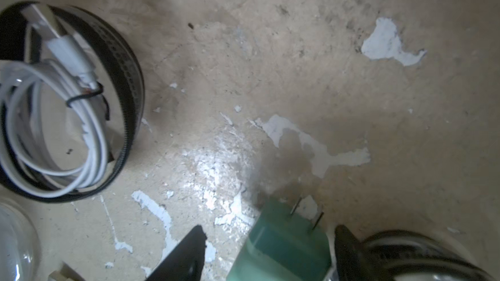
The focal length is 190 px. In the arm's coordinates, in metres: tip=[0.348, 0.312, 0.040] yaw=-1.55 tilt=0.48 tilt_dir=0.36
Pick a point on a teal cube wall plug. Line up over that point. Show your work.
Teal cube wall plug: pixel (280, 256)
Going straight down, the gripper lands at: (269, 237)
Offset right in the image ≈ 0.005 m
Offset up in the image ≈ -0.008 m
Image right, in the arm's axes = (cos(yaw), sin(yaw)) = (cos(-1.55), sin(-1.55)) = (0.021, -1.000)
Image up, in the arm's axes = (-sin(yaw), cos(yaw)) = (1.000, 0.021)
Move = offset right · image right + offset up · image up = 0.005 · (0.021, -1.000) + (-0.008) · (1.000, 0.021) = (-0.008, -0.005) m
New position = tip + move = (0.348, 0.312) + (-0.008, -0.005) = (0.340, 0.307) m
Length of the move = √((-0.008)² + (-0.005)²) = 0.009 m
Lined up before the move (within 0.02 m)? 0.009 < 0.02, so yes
